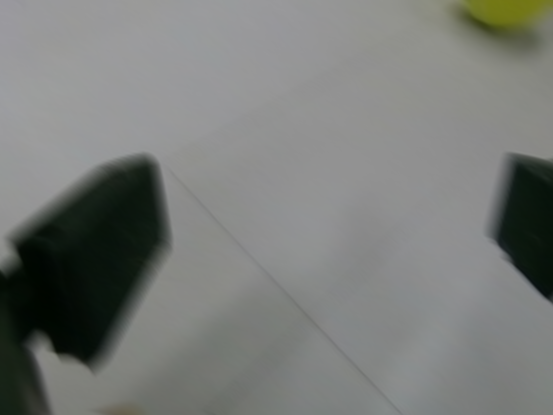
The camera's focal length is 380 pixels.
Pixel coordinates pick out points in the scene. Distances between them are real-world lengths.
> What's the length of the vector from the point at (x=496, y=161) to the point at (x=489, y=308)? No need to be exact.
They're about 0.08 m apart.
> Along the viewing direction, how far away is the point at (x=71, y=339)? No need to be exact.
Roughly 0.07 m from the viewpoint.
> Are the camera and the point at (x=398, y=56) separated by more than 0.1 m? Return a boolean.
True
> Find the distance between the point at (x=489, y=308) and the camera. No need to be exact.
The depth is 0.14 m.
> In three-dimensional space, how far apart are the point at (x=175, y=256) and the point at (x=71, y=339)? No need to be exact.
Roughly 0.07 m.
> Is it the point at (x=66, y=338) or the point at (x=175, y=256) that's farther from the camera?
I'd go with the point at (x=175, y=256).
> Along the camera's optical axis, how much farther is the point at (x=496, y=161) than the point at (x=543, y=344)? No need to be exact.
The point at (x=496, y=161) is farther by 0.05 m.
